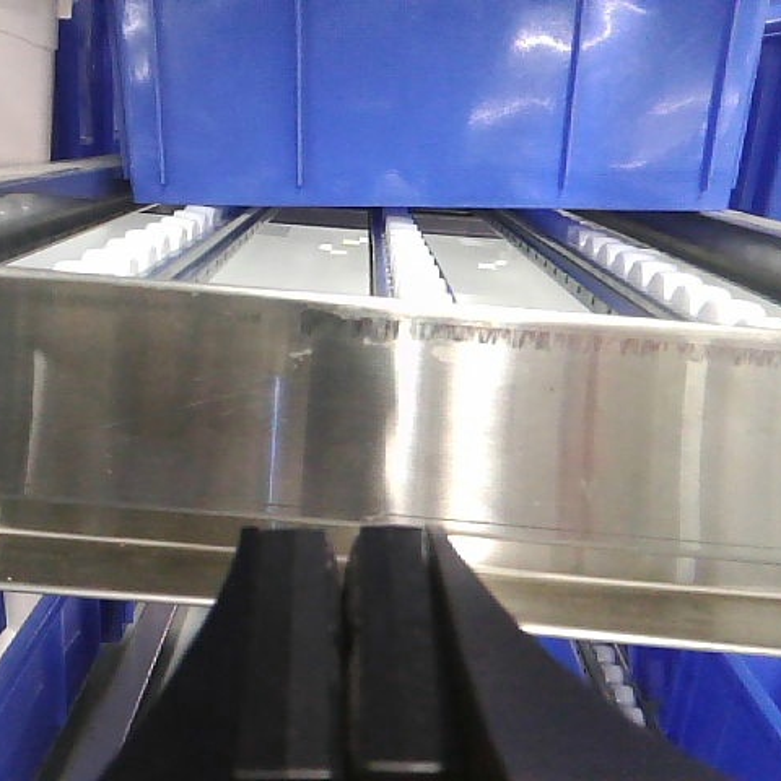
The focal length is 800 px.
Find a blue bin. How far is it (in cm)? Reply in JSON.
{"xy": [431, 96], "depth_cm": 55.1}
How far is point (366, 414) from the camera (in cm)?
21.9
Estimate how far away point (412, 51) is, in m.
0.541
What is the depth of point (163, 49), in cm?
55.1
